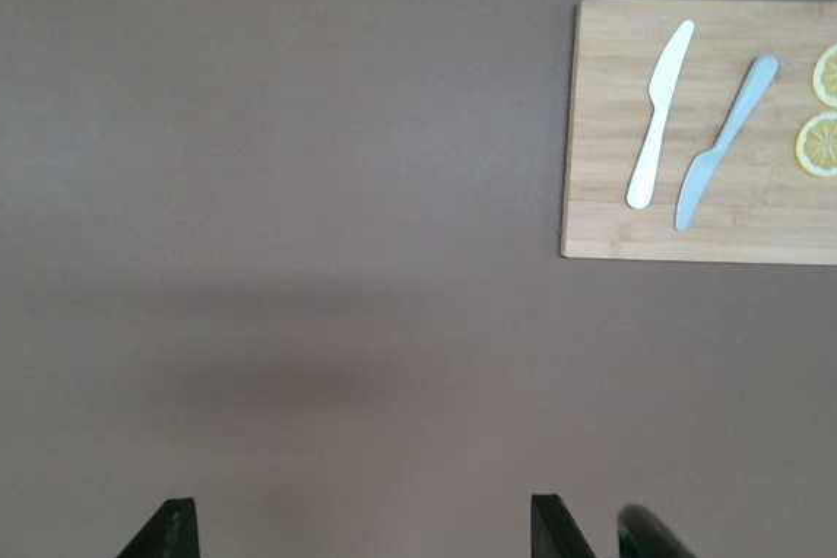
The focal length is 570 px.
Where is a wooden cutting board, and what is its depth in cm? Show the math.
Location: (766, 212)
Edges: (713, 260), (718, 0)
Size in pixels = sqrt((718 - 713)**2 + (260 - 0)**2) = 260 px
Physical size ~ 24.0 cm
Distance from the camera = focal length * physical size / size in pixels = 570 * 24.0 / 260 = 52.6 cm
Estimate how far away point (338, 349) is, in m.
0.580
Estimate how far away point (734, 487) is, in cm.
59.4
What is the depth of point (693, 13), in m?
0.515
